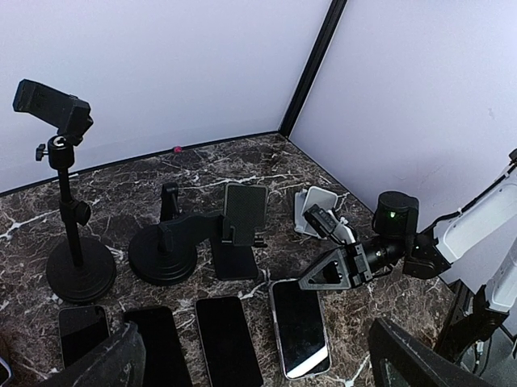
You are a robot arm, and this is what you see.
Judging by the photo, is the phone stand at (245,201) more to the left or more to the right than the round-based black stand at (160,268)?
right

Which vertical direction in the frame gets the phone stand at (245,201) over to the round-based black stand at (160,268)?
down

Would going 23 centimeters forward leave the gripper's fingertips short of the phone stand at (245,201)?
yes

